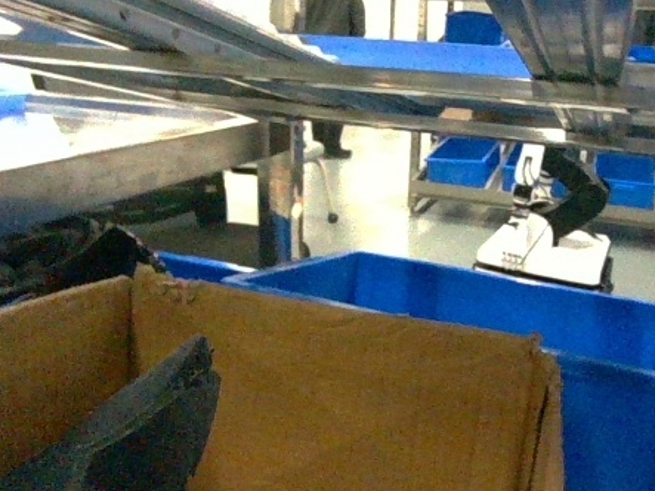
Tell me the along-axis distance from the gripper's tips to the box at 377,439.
0.202 m
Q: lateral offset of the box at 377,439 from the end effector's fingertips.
left by 0.032 m
